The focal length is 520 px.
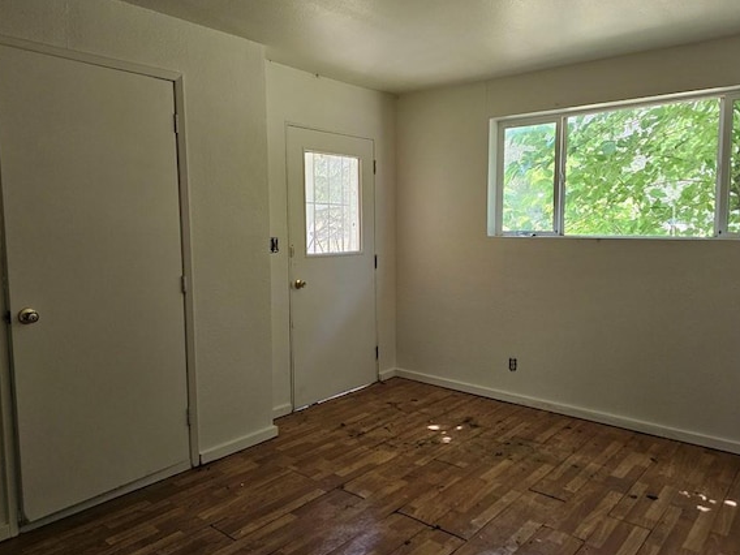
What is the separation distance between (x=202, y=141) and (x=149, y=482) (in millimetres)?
1854

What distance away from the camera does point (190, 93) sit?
2823 mm

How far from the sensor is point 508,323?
391 cm

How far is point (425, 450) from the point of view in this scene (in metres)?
3.13

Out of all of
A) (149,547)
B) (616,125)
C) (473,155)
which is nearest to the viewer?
(149,547)

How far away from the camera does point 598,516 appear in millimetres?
2390

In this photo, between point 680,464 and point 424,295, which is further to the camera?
point 424,295

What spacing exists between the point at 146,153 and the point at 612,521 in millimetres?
2860

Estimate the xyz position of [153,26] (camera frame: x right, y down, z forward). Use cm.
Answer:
(-110, -128, 264)

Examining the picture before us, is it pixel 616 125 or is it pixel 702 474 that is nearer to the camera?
pixel 702 474

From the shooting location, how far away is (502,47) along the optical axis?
121 inches

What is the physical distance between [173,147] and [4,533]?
193 centimetres

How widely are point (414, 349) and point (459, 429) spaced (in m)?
1.16

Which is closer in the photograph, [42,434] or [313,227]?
[42,434]

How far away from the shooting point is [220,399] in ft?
10.1

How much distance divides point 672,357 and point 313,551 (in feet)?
7.99

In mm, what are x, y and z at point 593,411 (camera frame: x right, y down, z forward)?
(1546, 922, 3538)

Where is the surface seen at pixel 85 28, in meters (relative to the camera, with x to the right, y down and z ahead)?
(-1.31, -1.15, 2.41)

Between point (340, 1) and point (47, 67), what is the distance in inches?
52.6

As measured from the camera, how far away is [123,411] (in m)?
2.64

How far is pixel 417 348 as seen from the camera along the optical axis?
451 centimetres

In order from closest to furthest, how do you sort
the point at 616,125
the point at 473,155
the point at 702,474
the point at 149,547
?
the point at 149,547
the point at 702,474
the point at 616,125
the point at 473,155

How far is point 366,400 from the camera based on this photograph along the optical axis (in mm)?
4036
